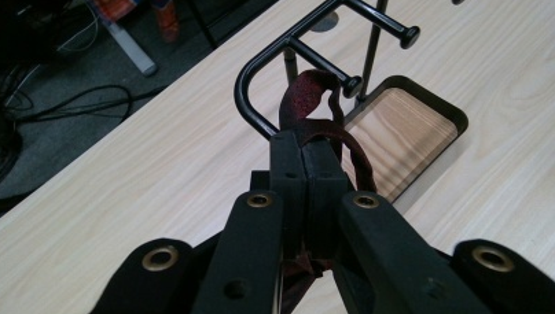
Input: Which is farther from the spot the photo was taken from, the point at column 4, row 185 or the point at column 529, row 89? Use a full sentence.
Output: Seen from the camera, of the point at column 4, row 185 and the point at column 529, row 89 the further one is the point at column 4, row 185.
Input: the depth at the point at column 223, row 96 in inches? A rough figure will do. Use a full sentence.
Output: From where the picture was taken, the point at column 223, row 96 is about 16 inches away.
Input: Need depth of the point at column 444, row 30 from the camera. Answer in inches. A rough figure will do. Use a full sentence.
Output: The camera sees the point at column 444, row 30 at a depth of 16 inches.
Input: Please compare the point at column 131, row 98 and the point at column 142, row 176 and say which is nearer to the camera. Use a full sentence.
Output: Of the point at column 131, row 98 and the point at column 142, row 176, the shallower in depth is the point at column 142, row 176.
